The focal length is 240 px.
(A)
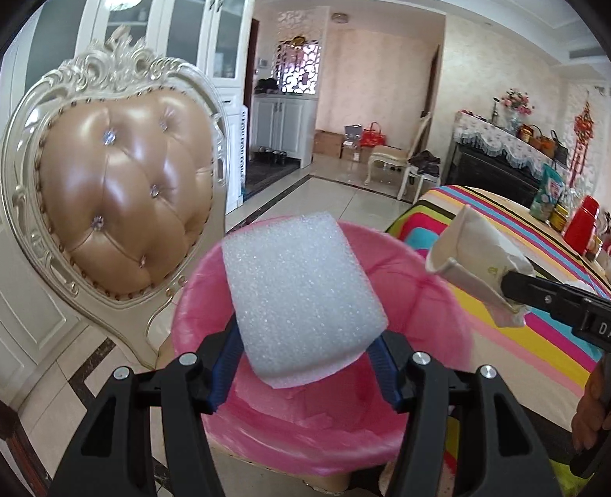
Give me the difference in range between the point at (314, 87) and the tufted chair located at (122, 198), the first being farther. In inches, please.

About 95.5 in.

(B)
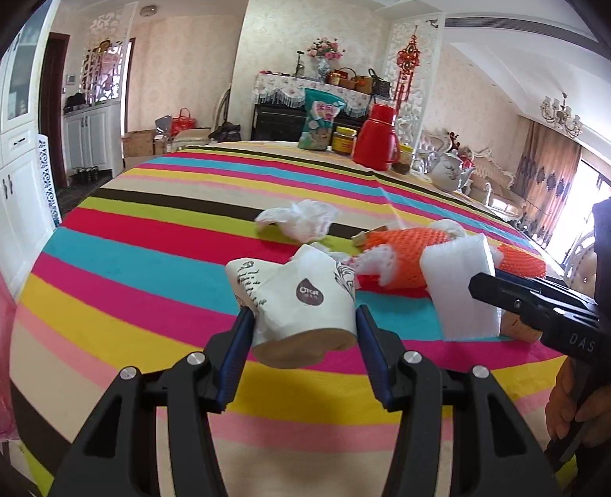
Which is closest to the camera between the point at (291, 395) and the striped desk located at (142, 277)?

The point at (291, 395).

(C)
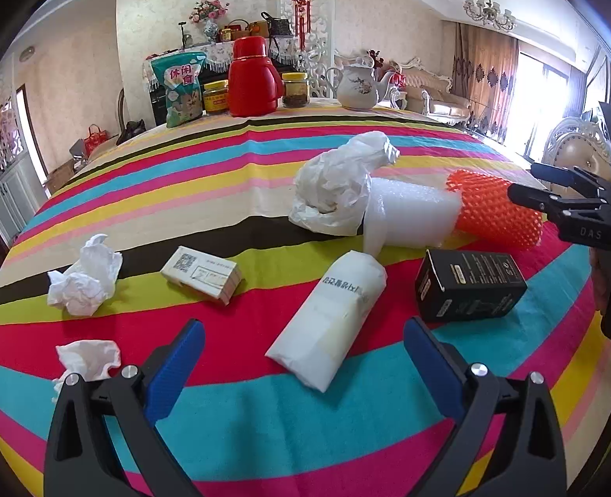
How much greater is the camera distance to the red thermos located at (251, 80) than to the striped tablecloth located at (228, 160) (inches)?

About 5.8 in.

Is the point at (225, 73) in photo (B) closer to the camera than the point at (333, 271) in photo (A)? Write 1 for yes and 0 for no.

0

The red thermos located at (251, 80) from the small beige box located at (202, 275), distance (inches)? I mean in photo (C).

About 22.2 in.

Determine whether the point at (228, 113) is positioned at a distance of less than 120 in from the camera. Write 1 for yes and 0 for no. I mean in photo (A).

1

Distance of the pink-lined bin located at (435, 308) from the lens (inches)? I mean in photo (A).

About 8.0 in.

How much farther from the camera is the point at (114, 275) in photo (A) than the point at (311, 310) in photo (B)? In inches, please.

8.2 in.

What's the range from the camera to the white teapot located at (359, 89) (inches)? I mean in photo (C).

About 21.9 in.

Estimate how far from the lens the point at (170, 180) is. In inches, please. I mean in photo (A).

About 15.3 in.

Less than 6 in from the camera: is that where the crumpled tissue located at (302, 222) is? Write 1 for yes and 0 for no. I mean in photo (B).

0

